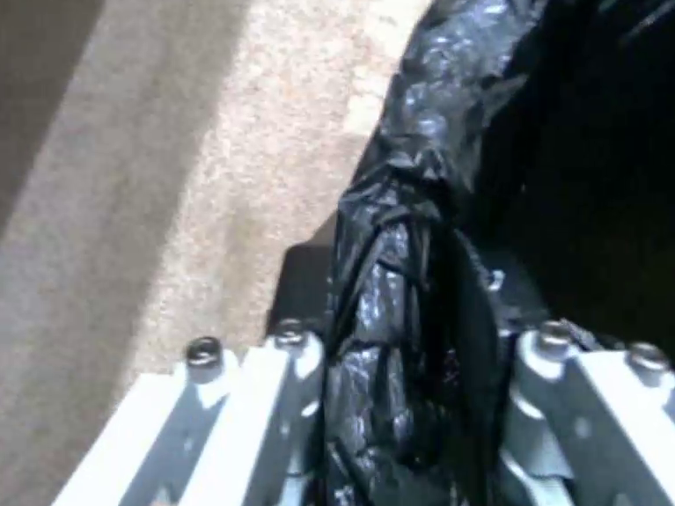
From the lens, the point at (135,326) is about 0.36 meters away.
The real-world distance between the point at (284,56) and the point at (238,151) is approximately 0.09 meters.
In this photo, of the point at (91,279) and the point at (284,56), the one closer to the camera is the point at (91,279).
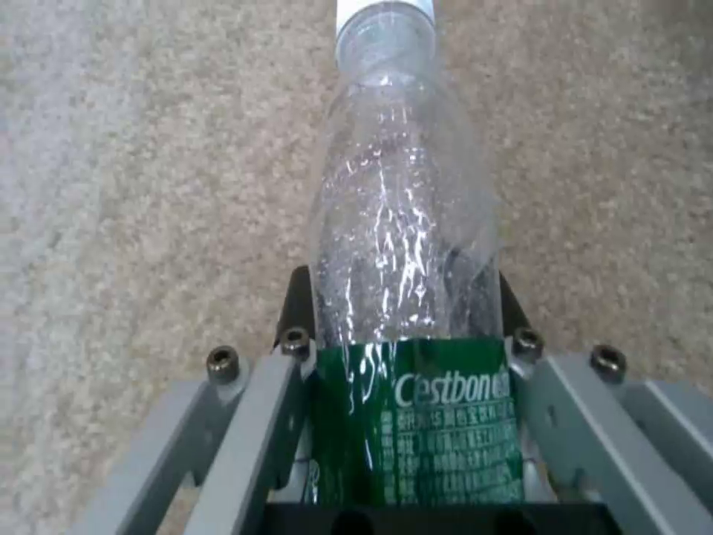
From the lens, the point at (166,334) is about 0.14 meters away.
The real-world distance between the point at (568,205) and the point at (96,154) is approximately 0.21 meters.
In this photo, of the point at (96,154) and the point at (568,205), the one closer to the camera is the point at (568,205).
